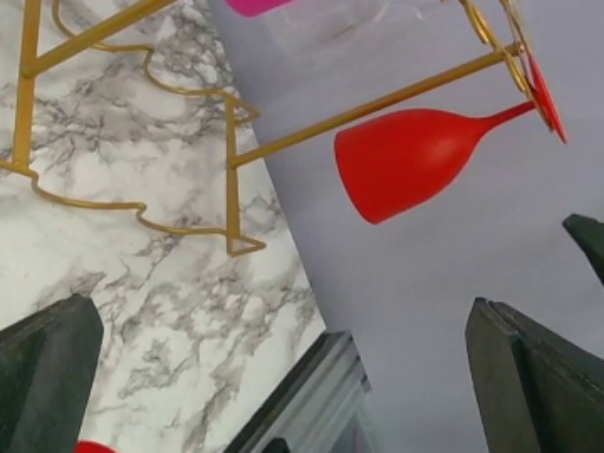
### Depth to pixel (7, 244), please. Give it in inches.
Its depth is about 18.7 inches.

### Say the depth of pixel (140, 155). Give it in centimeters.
That's 61.0 centimeters.

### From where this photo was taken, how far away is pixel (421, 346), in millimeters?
830 millimeters or so.

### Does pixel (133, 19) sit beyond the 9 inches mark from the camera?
yes

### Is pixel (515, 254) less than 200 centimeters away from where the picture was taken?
yes

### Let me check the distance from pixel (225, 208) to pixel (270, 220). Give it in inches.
Around 3.4 inches, point to point.

